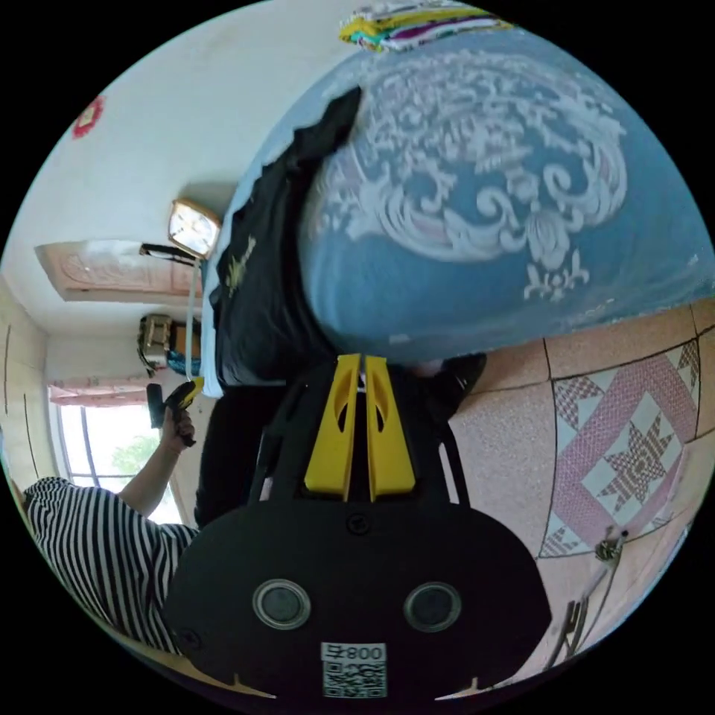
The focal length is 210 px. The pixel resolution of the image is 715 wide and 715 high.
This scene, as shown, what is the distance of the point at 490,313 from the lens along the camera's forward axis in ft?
0.375

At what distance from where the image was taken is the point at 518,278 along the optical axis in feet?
0.296

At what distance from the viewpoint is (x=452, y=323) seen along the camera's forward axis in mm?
132

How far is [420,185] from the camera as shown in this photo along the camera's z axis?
4.21 inches

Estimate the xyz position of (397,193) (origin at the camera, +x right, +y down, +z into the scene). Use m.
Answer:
(0.028, -0.122, 0.120)

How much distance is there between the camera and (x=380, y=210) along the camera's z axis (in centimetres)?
13.2

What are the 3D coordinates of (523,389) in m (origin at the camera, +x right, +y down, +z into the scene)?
(0.414, 0.069, 0.425)

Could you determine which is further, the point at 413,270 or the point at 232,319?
the point at 232,319

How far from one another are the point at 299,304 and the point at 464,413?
1.751 feet

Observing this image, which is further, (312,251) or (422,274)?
(312,251)

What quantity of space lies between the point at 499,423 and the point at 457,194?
557 mm

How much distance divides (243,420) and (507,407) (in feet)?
2.033

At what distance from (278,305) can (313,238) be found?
8.8 centimetres

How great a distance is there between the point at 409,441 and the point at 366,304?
0.368 ft

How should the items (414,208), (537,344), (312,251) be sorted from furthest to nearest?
(537,344), (312,251), (414,208)

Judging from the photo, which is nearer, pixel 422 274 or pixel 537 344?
pixel 422 274

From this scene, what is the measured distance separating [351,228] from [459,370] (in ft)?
1.458

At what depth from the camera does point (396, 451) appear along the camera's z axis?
68mm

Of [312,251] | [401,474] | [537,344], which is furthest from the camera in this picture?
[537,344]

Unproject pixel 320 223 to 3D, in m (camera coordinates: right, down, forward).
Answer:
(-0.040, -0.145, 0.189)

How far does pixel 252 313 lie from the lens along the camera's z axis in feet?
1.044

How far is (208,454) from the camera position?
12.71 inches

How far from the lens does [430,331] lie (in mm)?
145
